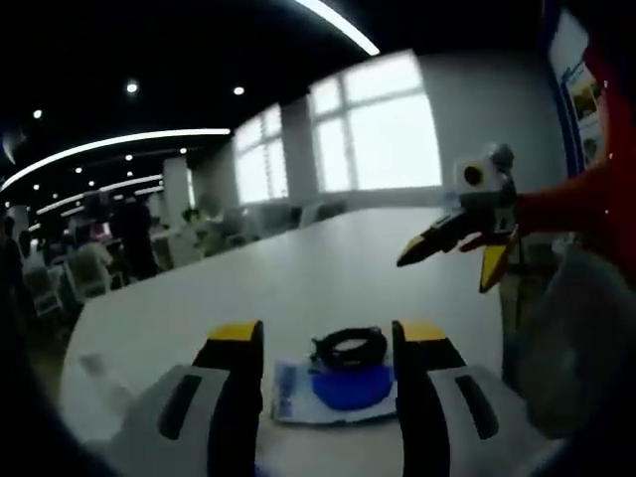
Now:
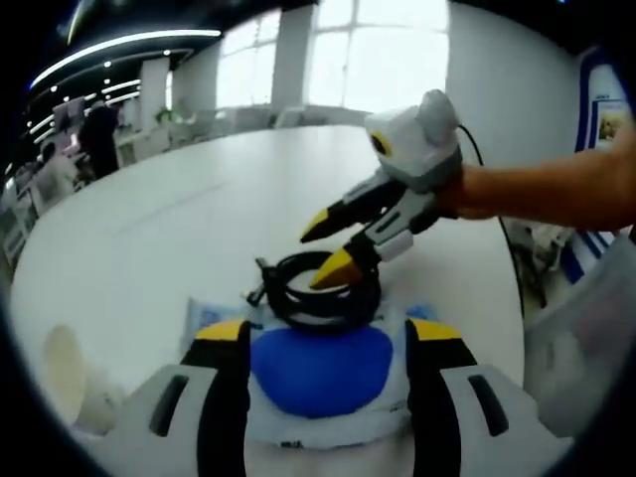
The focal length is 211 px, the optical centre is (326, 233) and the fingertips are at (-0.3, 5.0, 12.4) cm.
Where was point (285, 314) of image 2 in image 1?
[332, 364]
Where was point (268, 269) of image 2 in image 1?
[320, 342]
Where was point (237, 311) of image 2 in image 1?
[305, 364]
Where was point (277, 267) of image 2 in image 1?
[325, 340]
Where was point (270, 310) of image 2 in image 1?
[323, 364]
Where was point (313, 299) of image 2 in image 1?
[347, 353]
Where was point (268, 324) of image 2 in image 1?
[323, 370]
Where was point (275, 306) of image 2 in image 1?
[326, 361]
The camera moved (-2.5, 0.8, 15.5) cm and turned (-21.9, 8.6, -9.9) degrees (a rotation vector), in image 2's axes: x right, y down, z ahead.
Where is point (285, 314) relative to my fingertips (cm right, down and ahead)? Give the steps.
Same point in image 1: (332, 364)
Lens distortion: too large to triangulate
Estimated depth ~ 15.8 cm
Right of the camera ~ -3.3 cm
Down from the camera ~ 6.5 cm
Offset = (right, down, depth) - fingertips = (-3.3, 6.5, 15.8) - (-0.3, 5.0, 12.4) = (-3.0, 1.5, 3.4) cm
Between the fingers? no
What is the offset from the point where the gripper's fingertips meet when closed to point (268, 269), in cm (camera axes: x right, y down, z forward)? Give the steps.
Same point in image 1: (320, 342)
Lens distortion: too large to triangulate
Estimated depth ~ 18.8 cm
Right of the camera ~ -5.3 cm
Down from the camera ~ 3.4 cm
Offset = (right, down, depth) - fingertips = (-5.3, 3.4, 18.8) - (-0.3, 5.0, 12.4) = (-5.0, -1.6, 6.4) cm
Between the fingers? no
